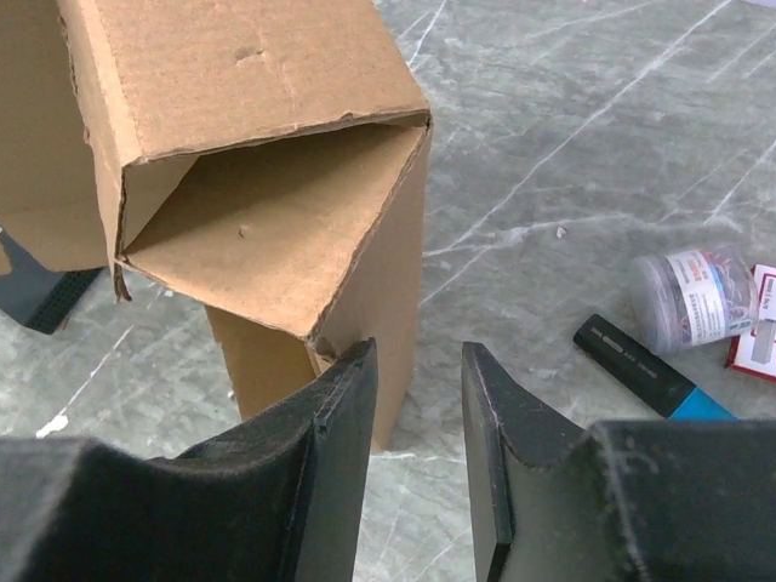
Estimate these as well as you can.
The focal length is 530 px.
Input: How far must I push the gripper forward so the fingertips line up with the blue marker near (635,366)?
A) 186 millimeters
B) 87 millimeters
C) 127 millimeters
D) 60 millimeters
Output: B
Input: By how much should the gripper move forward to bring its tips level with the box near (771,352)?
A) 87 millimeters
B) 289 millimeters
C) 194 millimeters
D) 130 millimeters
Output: A
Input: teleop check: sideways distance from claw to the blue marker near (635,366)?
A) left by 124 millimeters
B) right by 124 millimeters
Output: B
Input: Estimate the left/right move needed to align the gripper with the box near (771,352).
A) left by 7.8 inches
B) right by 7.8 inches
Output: B
